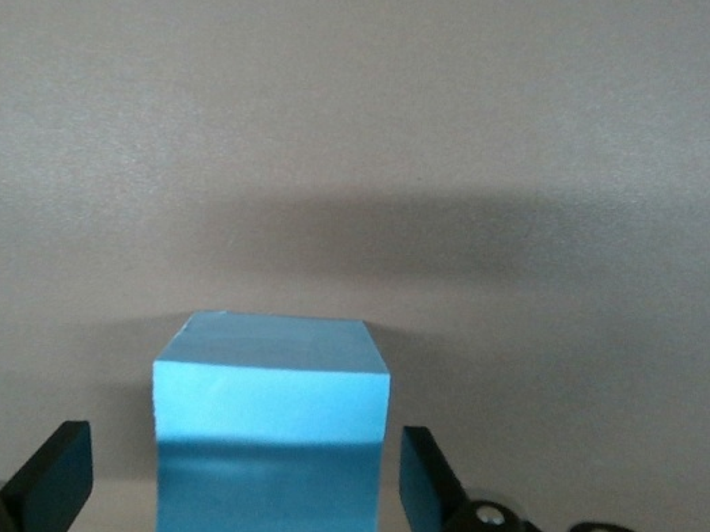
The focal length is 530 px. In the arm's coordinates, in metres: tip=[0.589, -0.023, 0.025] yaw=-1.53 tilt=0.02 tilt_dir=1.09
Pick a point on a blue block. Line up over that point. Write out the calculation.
Blue block: at (269, 471)
Spot straight below the gripper: (246, 457)
Offset right in the picture ≈ 0.008 m
Offset up in the picture ≈ 0.011 m, after correcting for the viewing angle (in raw pixels, the point is below the landing spot)
Picture right, in the arm's axes = (cos(yaw), sin(yaw)) = (cos(-1.53), sin(-1.53)) = (0.041, -0.999)
Picture up, in the arm's axes = (-sin(yaw), cos(yaw)) = (0.999, 0.041)
Move = offset right · picture right + offset up · picture up = 0.008 · (0.041, -0.999) + 0.011 · (0.999, 0.041) = (0.011, -0.008) m
Goal = tip + move = (0.589, -0.023) + (0.011, -0.008) = (0.600, -0.031) m
Distance to move = √(0.011² + (-0.008)²) = 0.014 m
Lined up before moving (within 0.02 m)? 0.014 < 0.02, so yes
